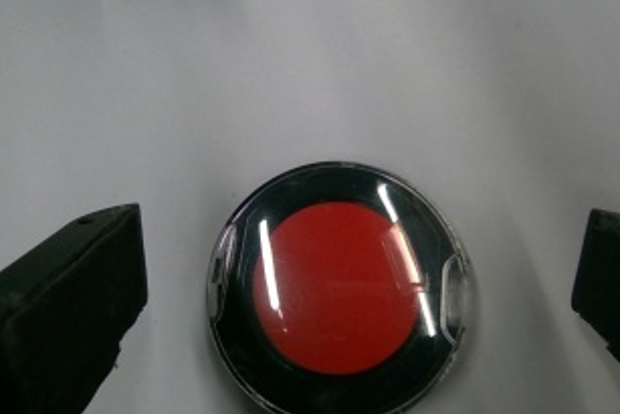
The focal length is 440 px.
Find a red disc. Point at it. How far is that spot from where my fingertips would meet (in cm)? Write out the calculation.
Where the fingertips would meet: at (348, 219), depth ≈ 11.2 cm
Red disc: at (338, 285), depth ≈ 10.2 cm
Ahead = object depth - fingertip depth = 10.2 - 11.2 = -1.0 cm
Right of the fingertips ≈ -0.3 cm
Down from the fingertips ≈ 1.5 cm
Total distance = sqrt(ahead^2 + right^2 + down^2) = sqrt((-1.0)^2 + (-0.3)^2 + 1.5^2) = 1.8 cm
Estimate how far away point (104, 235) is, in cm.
7.5
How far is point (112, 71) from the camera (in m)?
0.14
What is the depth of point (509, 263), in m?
0.11
